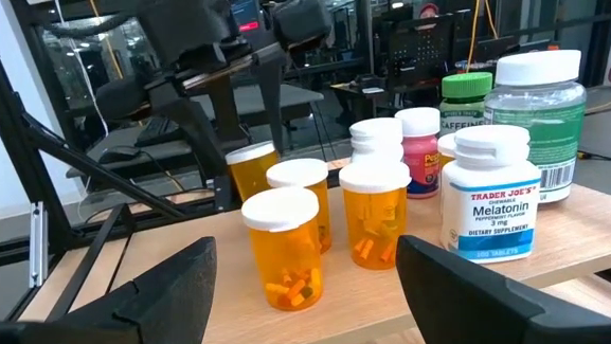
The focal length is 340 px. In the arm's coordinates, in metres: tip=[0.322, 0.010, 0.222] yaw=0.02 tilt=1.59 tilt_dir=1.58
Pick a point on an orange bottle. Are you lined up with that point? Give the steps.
Orange bottle: at (283, 249)
Going straight down, the gripper lands: below the image
Offset right in the image: about -0.016 m
Offset up in the image: about 0.074 m
Image right, in the arm's axes = (cos(yaw), sin(yaw)) = (cos(0.02), sin(0.02)) = (1.000, 0.020)
Image up, in the arm's axes = (-sin(yaw), cos(yaw)) = (-0.020, 1.000)
Move = offset right * image right + offset up * image up = -0.016 * (1.000, 0.020) + 0.074 * (-0.020, 1.000) = (-0.017, 0.074) m
Target = tip + move = (0.322, 0.010) + (-0.017, 0.074) = (0.305, 0.084) m
Distance to move = sqrt((-0.017)^2 + 0.074^2) = 0.076 m
Lined up (within 0.02 m)? 0.076 >= 0.02, so no
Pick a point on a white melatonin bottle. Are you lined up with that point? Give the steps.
White melatonin bottle: at (493, 196)
Going straight down, the gripper lands: below the image
Offset right in the image: about 0.113 m
Offset up in the image: about 0.093 m
Image right, in the arm's axes = (cos(yaw), sin(yaw)) = (cos(0.02), sin(0.02)) = (1.000, 0.020)
Image up, in the arm's axes = (-sin(yaw), cos(yaw)) = (-0.020, 1.000)
Move = offset right * image right + offset up * image up = 0.113 * (1.000, 0.020) + 0.093 * (-0.020, 1.000) = (0.111, 0.095) m
Target = tip + move = (0.322, 0.010) + (0.111, 0.095) = (0.433, 0.105) m
Distance to move = sqrt(0.111^2 + 0.095^2) = 0.146 m
Lined up (within 0.02 m)? 0.146 >= 0.02, so no
